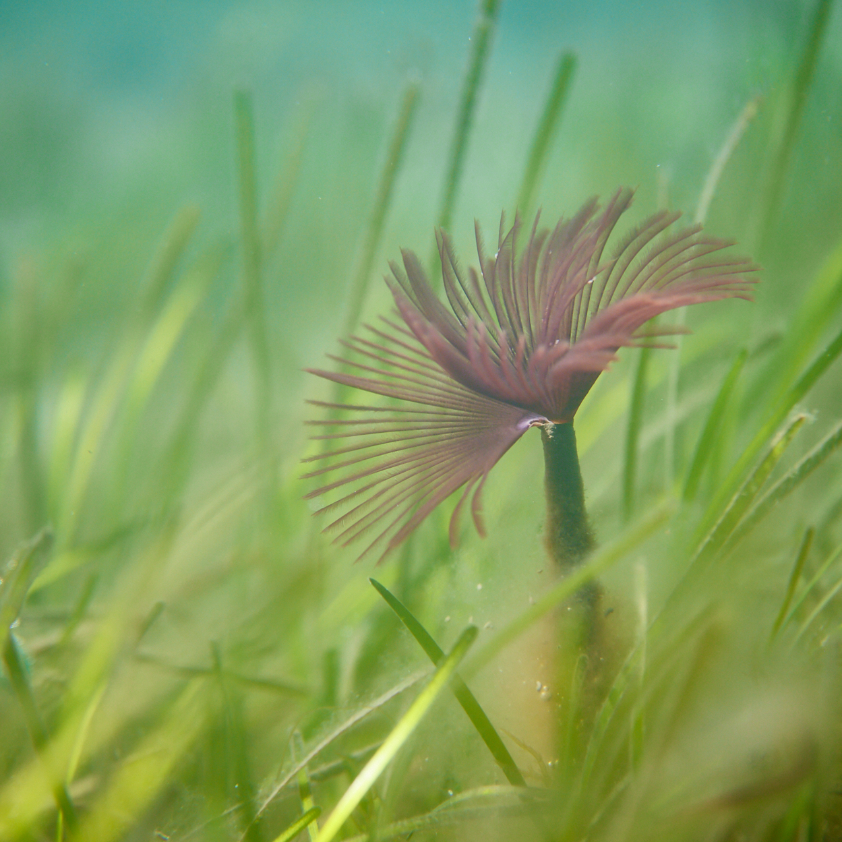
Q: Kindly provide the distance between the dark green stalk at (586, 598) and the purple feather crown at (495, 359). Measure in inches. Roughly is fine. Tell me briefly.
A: About 2 inches apart.
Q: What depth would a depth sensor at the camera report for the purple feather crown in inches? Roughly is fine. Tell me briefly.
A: 5 inches, roughly.
